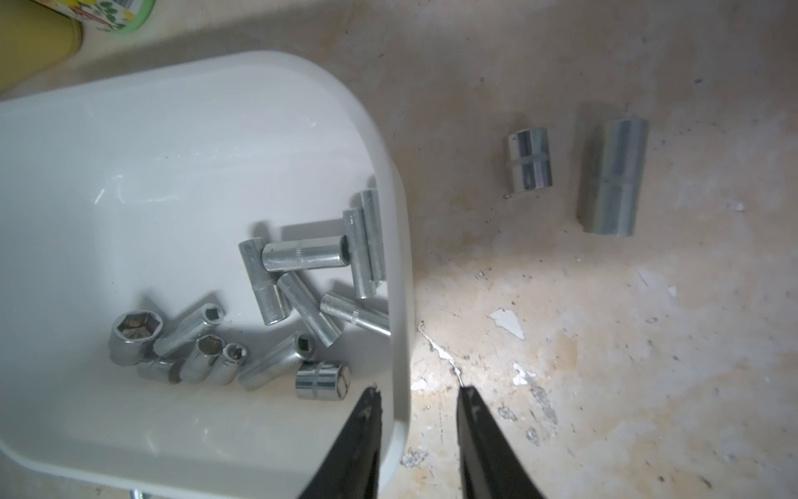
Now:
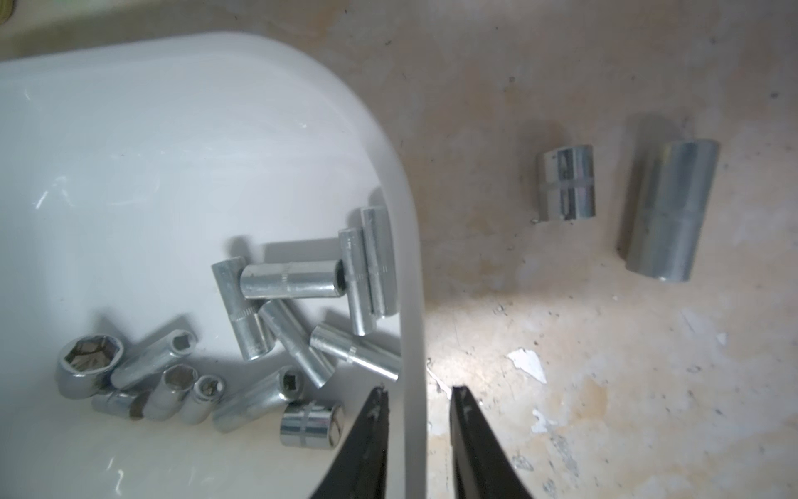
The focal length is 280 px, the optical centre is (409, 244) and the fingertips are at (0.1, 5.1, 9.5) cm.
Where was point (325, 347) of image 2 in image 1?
[333, 311]
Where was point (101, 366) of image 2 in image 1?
[145, 336]
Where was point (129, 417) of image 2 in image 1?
[168, 381]
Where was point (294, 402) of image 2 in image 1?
[307, 362]
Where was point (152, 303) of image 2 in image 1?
[187, 283]
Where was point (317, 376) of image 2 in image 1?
[326, 336]
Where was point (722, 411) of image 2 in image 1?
[679, 357]
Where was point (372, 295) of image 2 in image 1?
[371, 263]
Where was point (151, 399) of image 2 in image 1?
[187, 364]
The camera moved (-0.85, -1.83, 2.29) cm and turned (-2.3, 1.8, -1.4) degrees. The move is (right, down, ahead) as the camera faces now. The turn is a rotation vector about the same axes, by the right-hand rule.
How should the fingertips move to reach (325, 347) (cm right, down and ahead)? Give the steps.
Same point in image 1: (333, 311)
Lens distortion: small
Without the rotation = (333, 311) rotated by (2.3, -1.8, 1.4) degrees = (323, 298)
Disparity in y = 298 - 347 = -49 px
Pixels from centre = 298 - 244 = 54 px
Depth = (focal length × move down - pixels from centre × move ahead) / disparity = (280 × (-1.83) - 54 × 2.29) / (-49) = (-512.4 - 123.66) / (-49) = -636.06 / (-49) = 13.0 cm
Right of the camera ≈ -3.9 cm
Down from the camera ≈ 4.5 cm
Offset = (right, down, depth) - fingertips = (-3.9, 4.5, 13.0) - (0.1, 5.1, 9.5) = (-4.0, -0.6, 3.5) cm
Between the fingers? no
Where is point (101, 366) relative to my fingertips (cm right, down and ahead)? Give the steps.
Same point in image 1: (145, 336)
Lens distortion: small
Without the rotation = (145, 336) rotated by (2.3, -1.8, 1.4) degrees = (129, 320)
Disparity in y = 320 - 366 = -46 px
Pixels from centre = 320 - 244 = 76 px
Depth = (focal length × move down - pixels from centre × move ahead) / disparity = (280 × (-1.83) - 76 × 2.29) / (-46) = (-512.4 - 174.04) / (-46) = -686.44 / (-46) = 14.9 cm
Right of the camera ≈ -16.5 cm
Down from the camera ≈ 6.1 cm
Offset = (right, down, depth) - fingertips = (-16.5, 6.1, 14.9) - (0.1, 5.1, 9.5) = (-16.6, 1.0, 5.4) cm
Between the fingers? no
